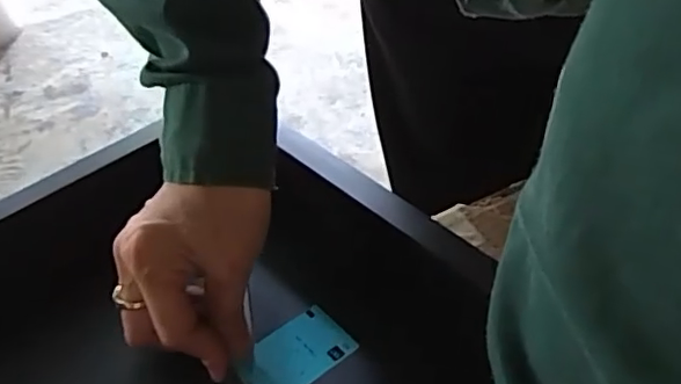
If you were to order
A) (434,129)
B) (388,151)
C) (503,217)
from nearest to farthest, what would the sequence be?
(503,217), (434,129), (388,151)

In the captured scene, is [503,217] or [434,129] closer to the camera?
[503,217]

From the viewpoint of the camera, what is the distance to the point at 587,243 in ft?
0.437

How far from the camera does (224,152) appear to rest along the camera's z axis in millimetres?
316

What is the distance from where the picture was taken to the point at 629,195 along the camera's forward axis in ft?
0.401

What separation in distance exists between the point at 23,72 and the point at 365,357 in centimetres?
182.8

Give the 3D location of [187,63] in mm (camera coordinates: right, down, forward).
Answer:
(-69, -57, 302)

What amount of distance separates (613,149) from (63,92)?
1863 mm

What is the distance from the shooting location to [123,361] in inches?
13.54

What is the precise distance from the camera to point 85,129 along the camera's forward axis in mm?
1658

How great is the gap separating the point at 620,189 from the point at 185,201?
223 mm

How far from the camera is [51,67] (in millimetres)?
1890

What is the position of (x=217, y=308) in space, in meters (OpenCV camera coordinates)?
(-0.062, 0.058, 0.325)

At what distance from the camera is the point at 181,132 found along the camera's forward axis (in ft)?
1.019

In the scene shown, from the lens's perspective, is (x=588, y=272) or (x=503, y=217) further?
(x=503, y=217)

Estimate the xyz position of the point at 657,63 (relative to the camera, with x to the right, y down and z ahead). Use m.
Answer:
(0.054, -0.022, 0.112)

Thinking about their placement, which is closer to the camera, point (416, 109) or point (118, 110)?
point (416, 109)

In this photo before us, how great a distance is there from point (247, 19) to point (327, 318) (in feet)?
0.524

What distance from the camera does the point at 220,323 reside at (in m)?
0.327

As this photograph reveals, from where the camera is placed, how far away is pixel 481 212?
1.358ft

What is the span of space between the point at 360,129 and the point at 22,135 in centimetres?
128.8

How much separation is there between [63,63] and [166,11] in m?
1.785

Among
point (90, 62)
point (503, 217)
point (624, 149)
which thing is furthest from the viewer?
point (90, 62)
